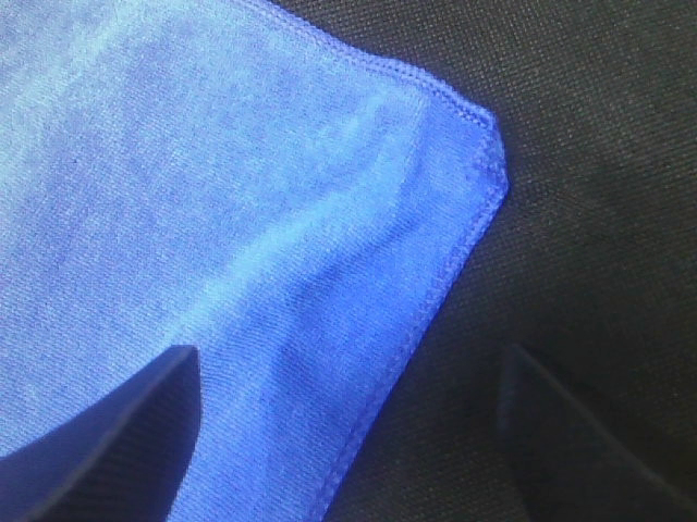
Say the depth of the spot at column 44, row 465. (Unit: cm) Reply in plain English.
Roughly 7.2 centimeters.
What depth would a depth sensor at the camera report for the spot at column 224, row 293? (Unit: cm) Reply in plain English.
Its depth is about 15.6 centimeters.
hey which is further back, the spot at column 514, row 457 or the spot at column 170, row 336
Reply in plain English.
The spot at column 170, row 336 is deeper.
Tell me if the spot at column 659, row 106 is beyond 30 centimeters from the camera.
no
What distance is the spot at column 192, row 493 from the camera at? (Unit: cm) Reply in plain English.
Around 14.7 centimeters.
